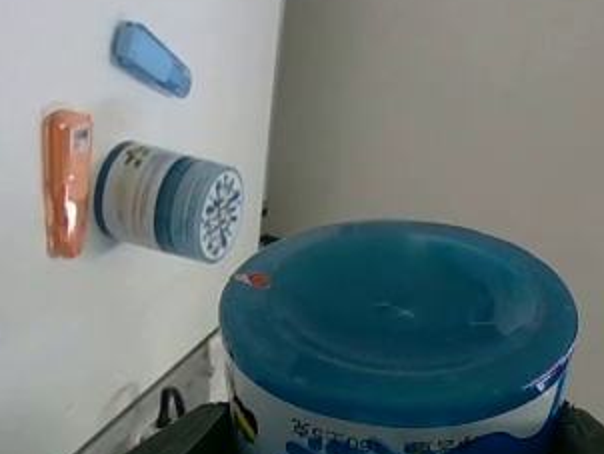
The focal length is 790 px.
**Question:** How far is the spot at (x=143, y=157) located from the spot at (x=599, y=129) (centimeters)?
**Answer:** 44

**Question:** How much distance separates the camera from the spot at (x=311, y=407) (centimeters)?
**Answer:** 11

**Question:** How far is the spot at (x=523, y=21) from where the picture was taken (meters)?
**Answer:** 0.73

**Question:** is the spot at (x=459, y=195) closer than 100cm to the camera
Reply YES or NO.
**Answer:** YES

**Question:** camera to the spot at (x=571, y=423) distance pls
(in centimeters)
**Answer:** 12

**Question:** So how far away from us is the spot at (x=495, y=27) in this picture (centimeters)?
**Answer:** 74

